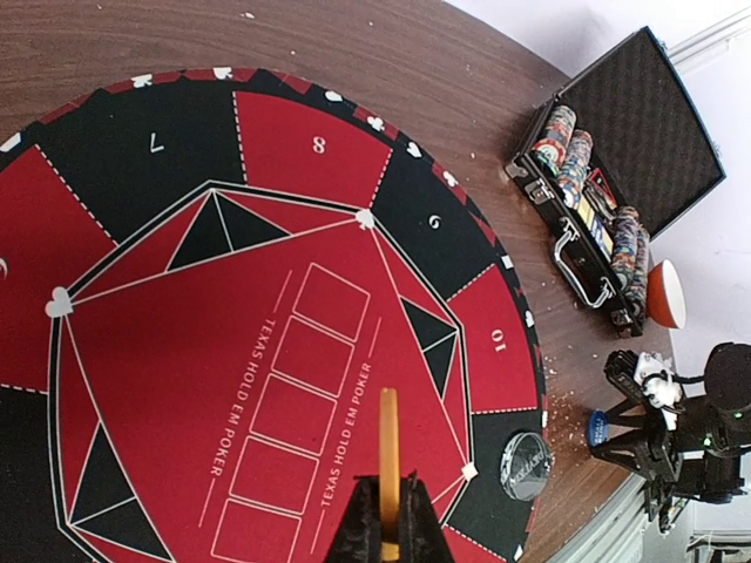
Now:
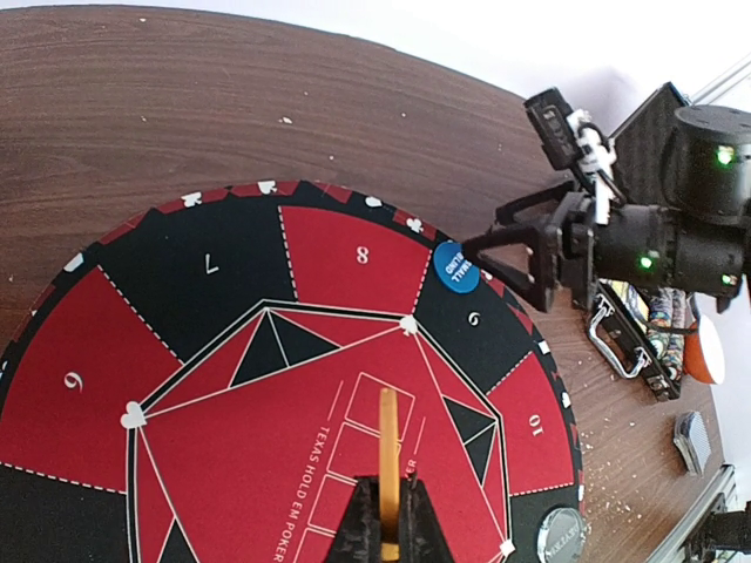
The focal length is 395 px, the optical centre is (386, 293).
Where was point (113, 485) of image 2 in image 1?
[33, 384]
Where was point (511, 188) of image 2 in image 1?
[477, 105]
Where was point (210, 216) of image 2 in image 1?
[160, 98]
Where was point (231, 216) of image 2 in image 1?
[182, 98]
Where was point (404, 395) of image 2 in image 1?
[358, 292]
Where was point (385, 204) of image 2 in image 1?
[346, 100]
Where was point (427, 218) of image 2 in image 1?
[389, 119]
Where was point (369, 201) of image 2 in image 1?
[329, 95]
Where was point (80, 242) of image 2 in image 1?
[19, 122]
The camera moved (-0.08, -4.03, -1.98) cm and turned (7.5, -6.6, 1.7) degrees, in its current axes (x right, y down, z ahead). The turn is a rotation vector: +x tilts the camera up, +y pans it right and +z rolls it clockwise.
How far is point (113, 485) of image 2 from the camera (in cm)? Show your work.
Match in image 1: (33, 384)
Lens distortion: too large to triangulate
Depth ≈ 16.8 cm
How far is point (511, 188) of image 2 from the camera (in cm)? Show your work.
Match in image 1: (477, 105)
Lens distortion: too large to triangulate
Depth ≈ 44.1 cm
